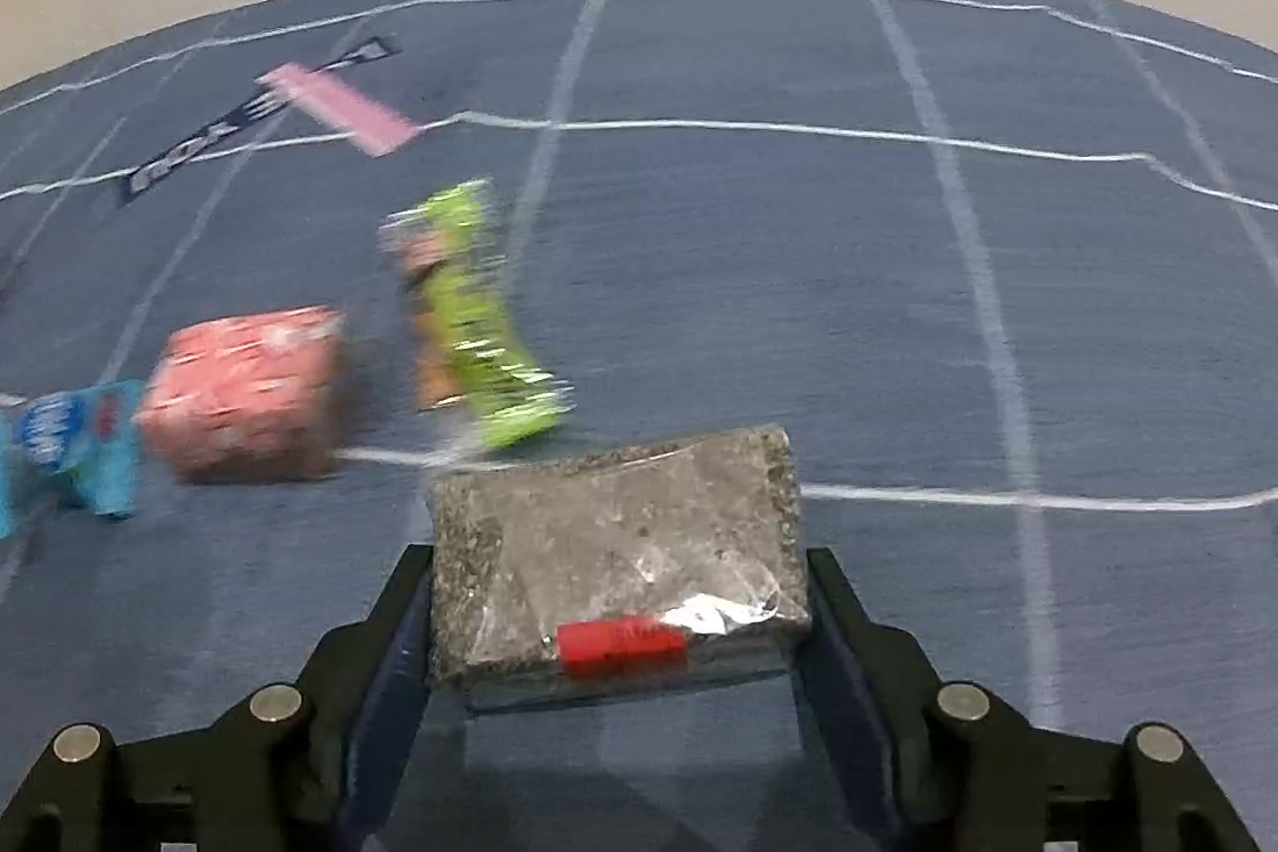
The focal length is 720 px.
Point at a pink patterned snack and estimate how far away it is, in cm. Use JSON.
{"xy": [243, 400], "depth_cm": 13.6}
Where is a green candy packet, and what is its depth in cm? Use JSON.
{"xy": [443, 242], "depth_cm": 16.8}
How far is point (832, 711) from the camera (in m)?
0.085
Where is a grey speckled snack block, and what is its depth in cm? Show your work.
Pixel: (681, 536)
Opposite edges: (434, 594), (797, 546)
Size in the image = √((797 − 434)² + (594 − 546)²) = 366 px
True size ≈ 5.3 cm
Distance = focal length × true size ÷ size in the image = 720 × 5.3 ÷ 366 = 10.4 cm
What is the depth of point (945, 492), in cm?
13.3
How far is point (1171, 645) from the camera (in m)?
0.104
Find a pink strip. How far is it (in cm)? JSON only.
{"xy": [320, 95], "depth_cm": 26.3}
